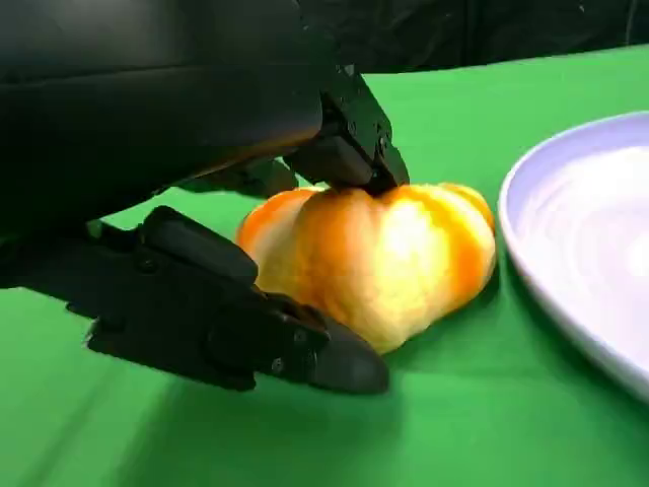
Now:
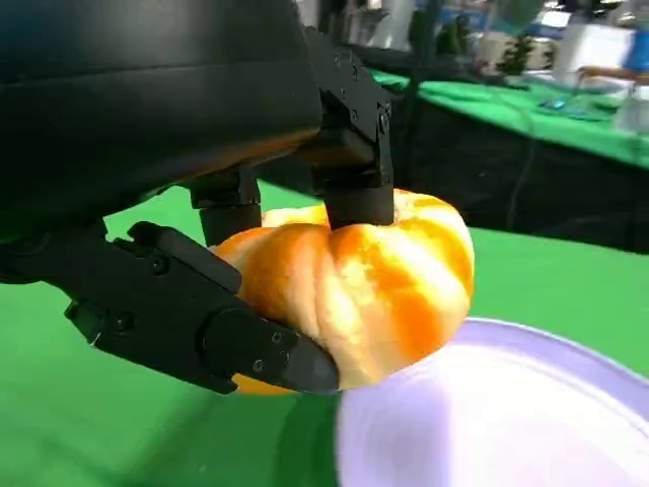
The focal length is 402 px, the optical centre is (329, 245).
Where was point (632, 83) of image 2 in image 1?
out of view
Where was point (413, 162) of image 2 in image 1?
[490, 21]
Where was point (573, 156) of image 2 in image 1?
out of view
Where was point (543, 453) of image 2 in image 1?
out of view
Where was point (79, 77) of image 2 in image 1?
on the gripper
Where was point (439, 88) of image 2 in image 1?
out of view
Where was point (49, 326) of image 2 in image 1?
hidden
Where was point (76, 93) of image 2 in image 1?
on the gripper
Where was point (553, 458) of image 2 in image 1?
out of view
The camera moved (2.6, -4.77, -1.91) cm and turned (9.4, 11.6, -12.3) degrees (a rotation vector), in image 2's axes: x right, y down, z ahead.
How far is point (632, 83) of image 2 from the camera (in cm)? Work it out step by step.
Same point in image 1: out of view, so can't triangulate
Estimated depth ~ 80.6 cm
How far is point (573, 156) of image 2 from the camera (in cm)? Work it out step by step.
Same point in image 1: out of view, so can't triangulate
Estimated depth ~ 73.3 cm
